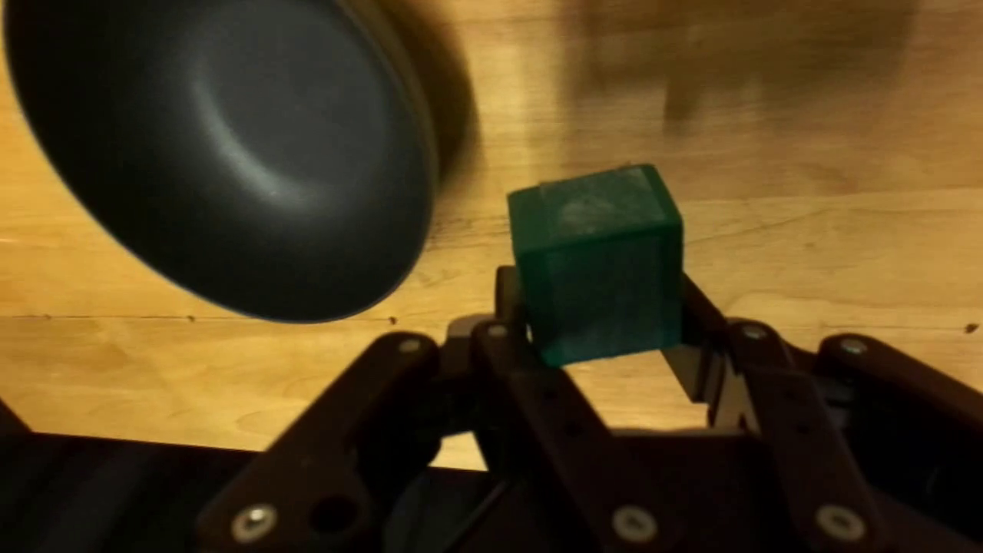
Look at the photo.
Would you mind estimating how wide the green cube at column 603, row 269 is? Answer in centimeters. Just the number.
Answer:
3.9
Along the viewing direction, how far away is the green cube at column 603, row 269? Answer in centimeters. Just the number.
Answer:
13.4
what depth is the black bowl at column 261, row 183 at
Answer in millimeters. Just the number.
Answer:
287
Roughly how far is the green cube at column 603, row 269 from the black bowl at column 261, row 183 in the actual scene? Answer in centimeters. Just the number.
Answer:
21.6
